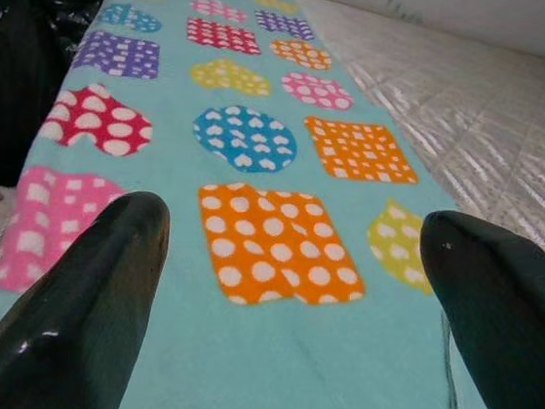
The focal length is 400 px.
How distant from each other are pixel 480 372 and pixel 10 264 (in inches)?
10.96

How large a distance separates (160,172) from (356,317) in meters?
0.221

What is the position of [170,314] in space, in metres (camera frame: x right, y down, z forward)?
(-0.069, 0.075, 0.272)

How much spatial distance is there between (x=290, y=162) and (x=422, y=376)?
258 mm

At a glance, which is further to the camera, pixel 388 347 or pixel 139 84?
pixel 139 84

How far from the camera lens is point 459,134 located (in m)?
0.693

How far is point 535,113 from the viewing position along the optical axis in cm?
91.5

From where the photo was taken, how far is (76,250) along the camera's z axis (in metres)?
0.071

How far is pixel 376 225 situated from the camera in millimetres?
413

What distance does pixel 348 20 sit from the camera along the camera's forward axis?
1.129 metres

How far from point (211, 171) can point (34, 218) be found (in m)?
0.166

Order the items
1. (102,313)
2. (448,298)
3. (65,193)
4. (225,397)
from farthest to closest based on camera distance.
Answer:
(65,193) → (225,397) → (448,298) → (102,313)

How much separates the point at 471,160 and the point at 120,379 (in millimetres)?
656

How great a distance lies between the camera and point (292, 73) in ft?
2.206

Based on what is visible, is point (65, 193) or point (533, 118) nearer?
point (65, 193)

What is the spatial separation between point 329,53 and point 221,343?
2.302 feet

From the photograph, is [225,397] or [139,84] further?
[139,84]

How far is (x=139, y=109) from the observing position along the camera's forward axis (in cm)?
45.6

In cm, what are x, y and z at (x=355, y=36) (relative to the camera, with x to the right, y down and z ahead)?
(21.3, -42.9, 100.3)

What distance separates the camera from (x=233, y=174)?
411 millimetres

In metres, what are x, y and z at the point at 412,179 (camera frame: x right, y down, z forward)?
(0.181, -0.033, 0.509)

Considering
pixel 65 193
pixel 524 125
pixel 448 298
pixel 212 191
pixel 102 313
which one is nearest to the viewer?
pixel 102 313

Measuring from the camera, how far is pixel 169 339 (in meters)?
0.259
